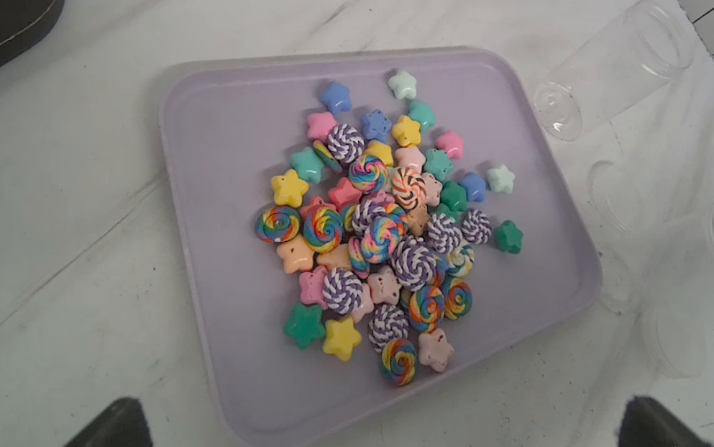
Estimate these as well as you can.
Checking: how far is point (520, 98) from my camera right now? (Unit: cm)

42.8 cm

Checking: how far is point (198, 108) from my camera right now? (Unit: cm)

30.5 cm

Checking: how far is point (484, 370) from my camera right now? (Unit: cm)

34.2 cm

Checking: how far is point (96, 322) from my camera right now? (Unit: cm)

25.9 cm

Checking: how far is point (340, 396) from my camera right now? (Unit: cm)

29.5 cm

